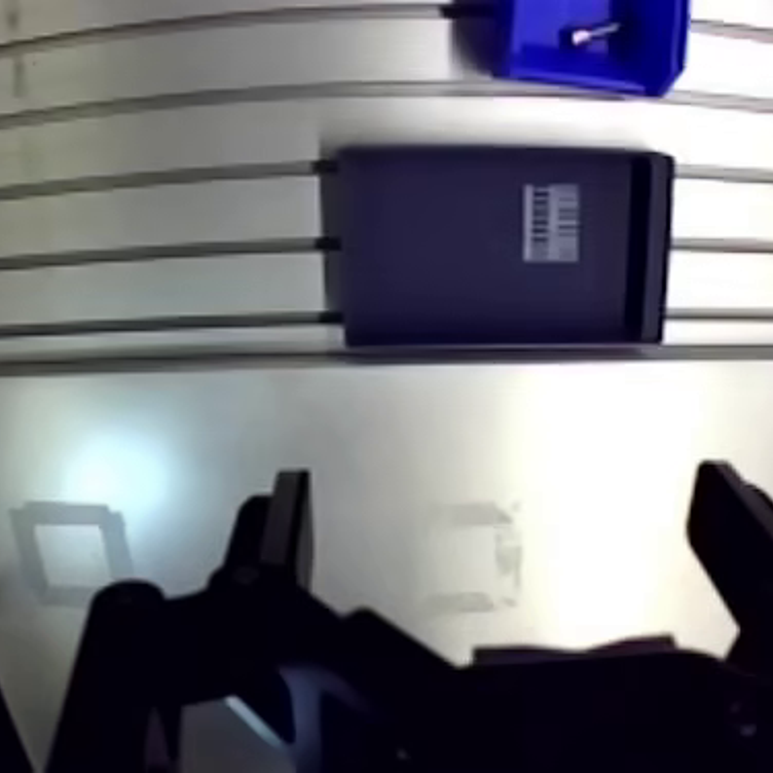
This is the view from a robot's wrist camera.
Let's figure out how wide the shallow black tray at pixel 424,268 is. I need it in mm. 131 millimetres
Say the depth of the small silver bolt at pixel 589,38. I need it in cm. 44.2 centimetres
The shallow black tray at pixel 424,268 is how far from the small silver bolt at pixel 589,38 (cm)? 18.4 centimetres
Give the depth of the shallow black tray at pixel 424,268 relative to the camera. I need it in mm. 503 millimetres
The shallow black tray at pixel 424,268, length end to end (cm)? 22.6 centimetres
